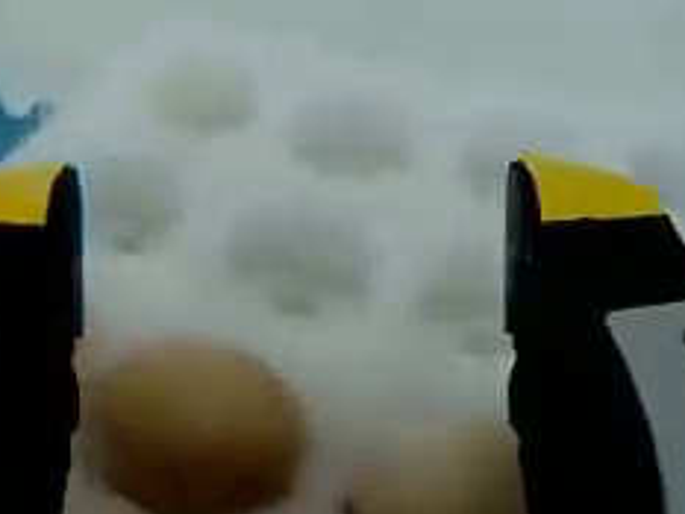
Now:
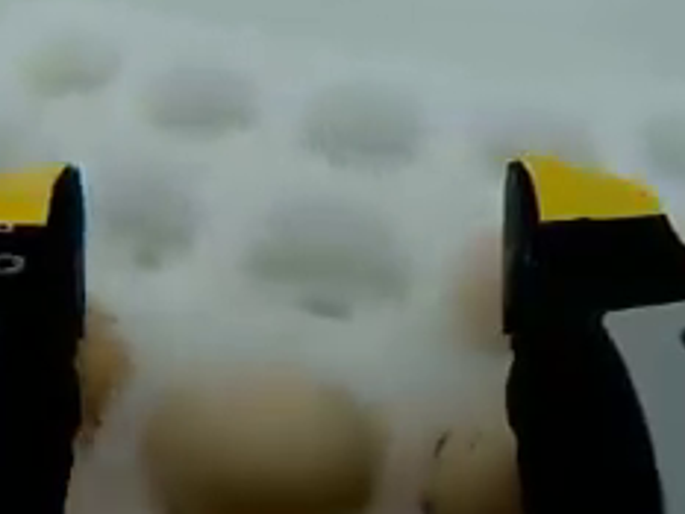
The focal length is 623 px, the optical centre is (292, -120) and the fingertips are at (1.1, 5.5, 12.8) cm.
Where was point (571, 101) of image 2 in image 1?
[655, 122]
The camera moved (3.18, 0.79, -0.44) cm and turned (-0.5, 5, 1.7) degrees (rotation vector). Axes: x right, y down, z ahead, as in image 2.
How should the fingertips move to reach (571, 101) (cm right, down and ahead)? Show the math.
Match in image 1: (655, 122)
Lens distortion: too large to triangulate
Depth ~ 18.5 cm
Right of the camera ~ 9.4 cm
Down from the camera ~ 7.4 cm
From the fingertips = (right, down, depth) - fingertips = (9.4, 7.4, 18.5) - (1.1, 5.5, 12.8) = (8.3, 1.9, 5.7) cm
Is that point where the fingertips would close? no
